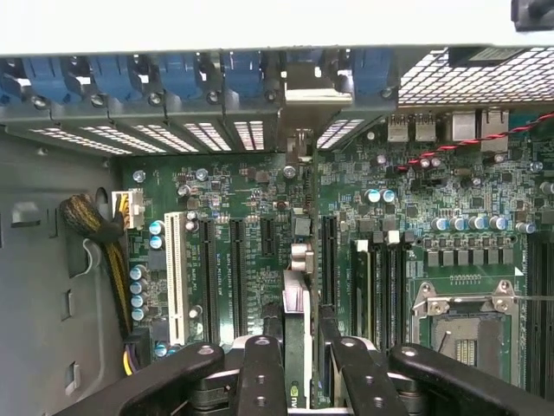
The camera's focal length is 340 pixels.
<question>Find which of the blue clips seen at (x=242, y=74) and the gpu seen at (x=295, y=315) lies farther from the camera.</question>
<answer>gpu</answer>
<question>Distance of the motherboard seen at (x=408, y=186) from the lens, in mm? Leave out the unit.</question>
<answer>232</answer>
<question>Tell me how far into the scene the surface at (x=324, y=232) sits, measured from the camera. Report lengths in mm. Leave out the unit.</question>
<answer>229</answer>
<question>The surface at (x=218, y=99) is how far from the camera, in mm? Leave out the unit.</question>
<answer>119</answer>
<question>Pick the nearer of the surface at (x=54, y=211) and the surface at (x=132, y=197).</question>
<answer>surface at (x=54, y=211)</answer>
